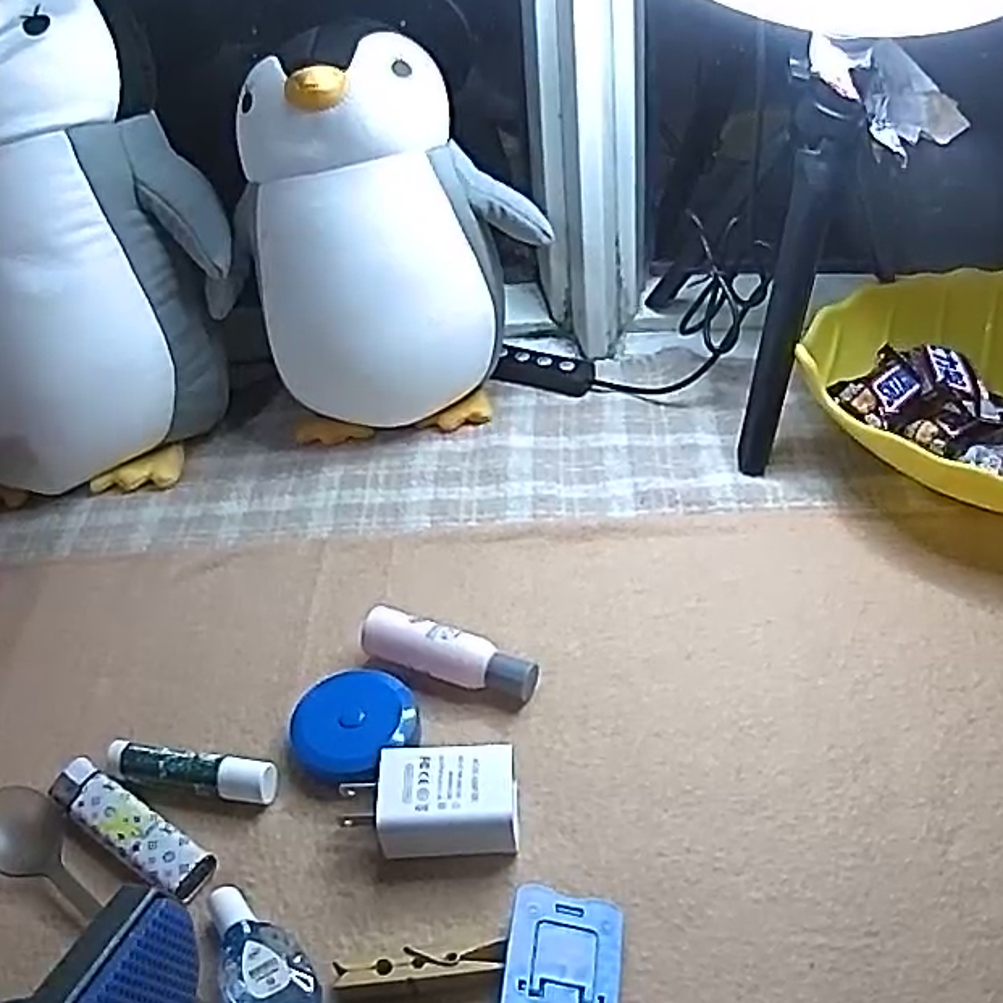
**With the camera held level facing south, which way from centre lies the lighter, east or west?
1) west 2) east**
2

**For the lighter to have a smaller x coordinate than the pink bottle at pixel (448,654), which way must the x-axis increase across the image: left or right?
1) left 2) right**
2

